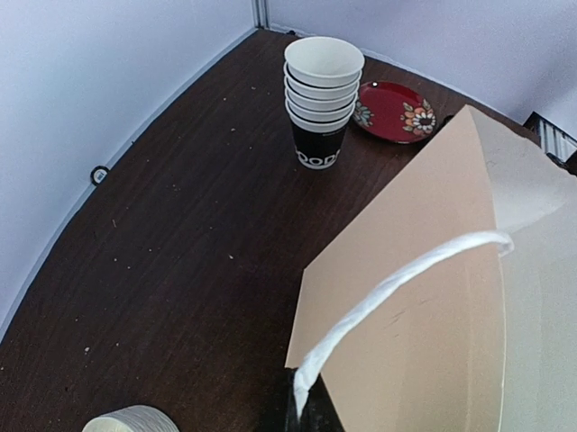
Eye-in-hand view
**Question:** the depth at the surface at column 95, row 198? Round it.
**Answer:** 17 inches from the camera.

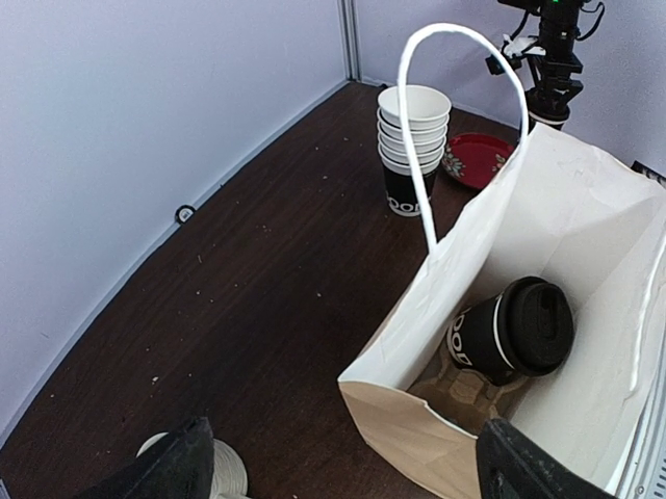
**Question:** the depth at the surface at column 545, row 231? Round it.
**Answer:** 10 inches from the camera.

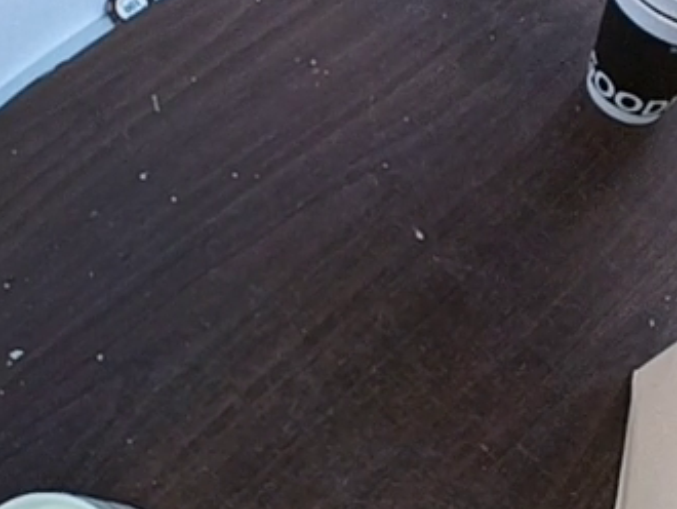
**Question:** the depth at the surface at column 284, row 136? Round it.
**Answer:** 18 inches from the camera.

